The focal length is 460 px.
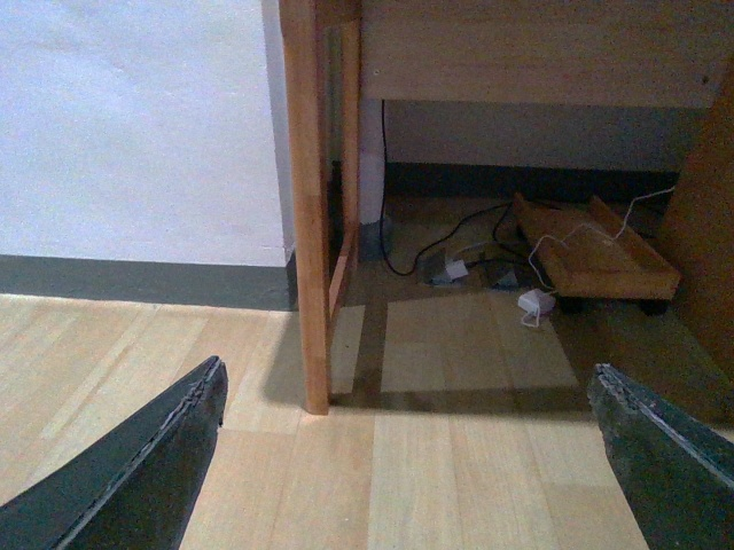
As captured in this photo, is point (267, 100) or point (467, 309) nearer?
point (267, 100)

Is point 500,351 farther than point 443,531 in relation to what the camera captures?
Yes

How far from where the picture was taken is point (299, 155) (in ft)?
1.712

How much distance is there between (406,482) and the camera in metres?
0.641

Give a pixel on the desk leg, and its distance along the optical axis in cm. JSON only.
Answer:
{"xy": [304, 206], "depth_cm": 55.7}

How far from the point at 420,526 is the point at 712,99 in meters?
0.982

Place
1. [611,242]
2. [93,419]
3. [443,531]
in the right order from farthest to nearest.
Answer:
1. [611,242]
2. [93,419]
3. [443,531]

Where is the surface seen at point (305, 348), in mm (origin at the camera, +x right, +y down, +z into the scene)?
(-91, 100, 683)

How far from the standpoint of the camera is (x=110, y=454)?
0.069 m

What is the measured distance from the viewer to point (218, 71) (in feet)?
2.450

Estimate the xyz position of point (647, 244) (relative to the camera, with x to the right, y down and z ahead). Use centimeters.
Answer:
(64.6, -8.5, 104.5)

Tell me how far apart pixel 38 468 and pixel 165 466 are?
2.503 feet

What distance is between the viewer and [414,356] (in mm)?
872

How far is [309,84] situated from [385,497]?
1.734 feet

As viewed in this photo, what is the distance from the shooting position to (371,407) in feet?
2.500

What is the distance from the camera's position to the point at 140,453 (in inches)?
2.74

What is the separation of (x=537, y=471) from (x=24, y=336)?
980 mm

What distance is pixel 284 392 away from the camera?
0.788m
